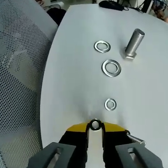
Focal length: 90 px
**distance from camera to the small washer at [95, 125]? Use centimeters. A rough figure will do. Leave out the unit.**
12

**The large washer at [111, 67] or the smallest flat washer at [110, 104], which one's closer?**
smallest flat washer

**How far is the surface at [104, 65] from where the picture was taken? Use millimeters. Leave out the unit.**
156

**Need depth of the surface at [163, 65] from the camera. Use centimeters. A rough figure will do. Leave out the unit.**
15

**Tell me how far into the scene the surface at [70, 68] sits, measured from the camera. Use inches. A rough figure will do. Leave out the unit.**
6

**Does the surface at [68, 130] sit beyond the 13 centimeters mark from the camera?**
No

